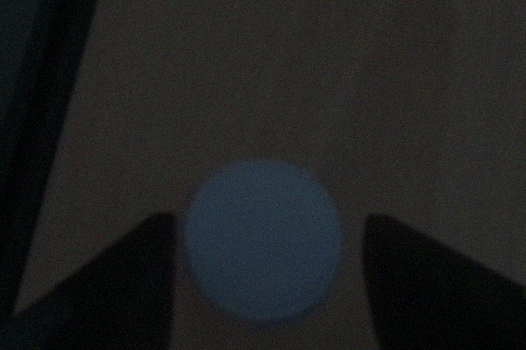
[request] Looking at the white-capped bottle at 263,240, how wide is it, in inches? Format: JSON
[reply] {"estimate_in": 1.0}
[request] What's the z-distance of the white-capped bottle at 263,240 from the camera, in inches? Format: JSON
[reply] {"estimate_in": 3.7}
